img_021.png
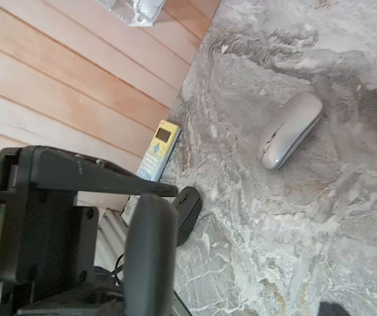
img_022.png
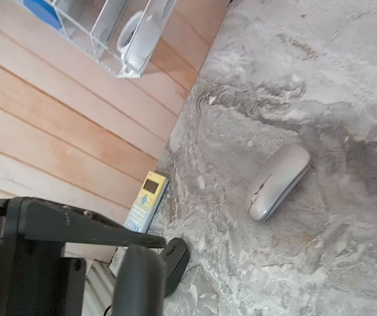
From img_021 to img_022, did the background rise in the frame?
no
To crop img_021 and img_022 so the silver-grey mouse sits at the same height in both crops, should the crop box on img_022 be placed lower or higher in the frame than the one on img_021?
lower
